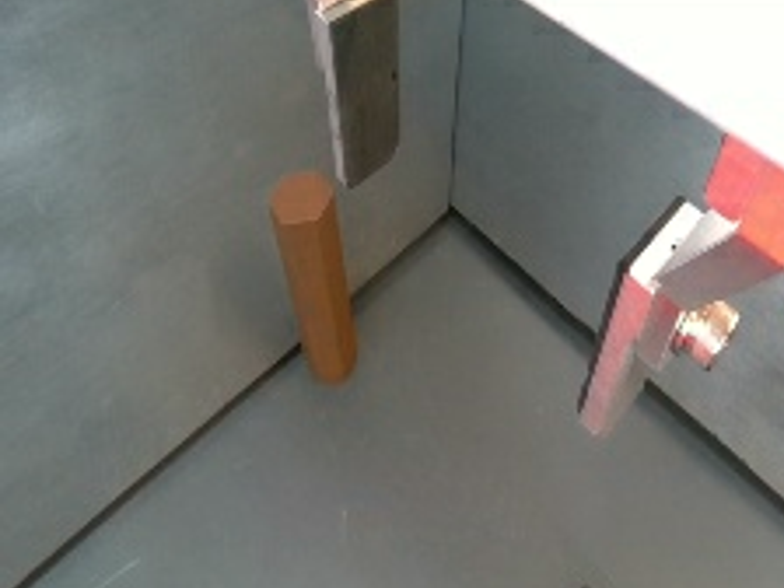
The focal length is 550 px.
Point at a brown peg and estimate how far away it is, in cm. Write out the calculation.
Pixel: (313, 281)
Opposite edges: (289, 283), (344, 273)
Size in the image = sqrt((344 - 289)**2 + (283 - 273)**2) = 56 px
Physical size ~ 3.0 cm
Depth = focal length * physical size / size in the image = 550 * 3.0 / 56 = 29.5 cm
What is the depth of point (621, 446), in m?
0.33
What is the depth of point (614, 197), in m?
0.35
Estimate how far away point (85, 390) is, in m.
0.29
